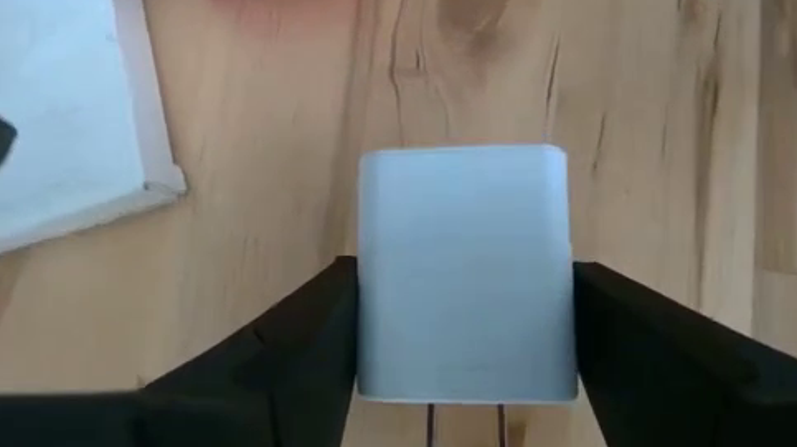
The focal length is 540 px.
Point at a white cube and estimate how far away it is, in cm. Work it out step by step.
Location: (462, 269)
Endpoints: (358, 311), (573, 311)
Apparent size = 573 − 358 = 215 px
Real size ≈ 3.7 cm
Depth = focal length × real size ÷ apparent size = 540 × 3.7 ÷ 215 = 9.3 cm
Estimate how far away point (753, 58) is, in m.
0.12
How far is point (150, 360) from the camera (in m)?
0.12
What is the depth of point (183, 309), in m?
0.12
